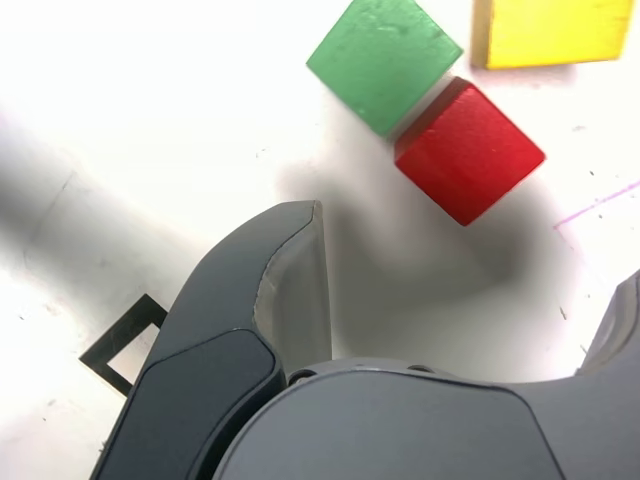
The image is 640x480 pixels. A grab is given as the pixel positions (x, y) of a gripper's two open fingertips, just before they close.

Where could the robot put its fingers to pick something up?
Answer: [[372, 178], [557, 102]]

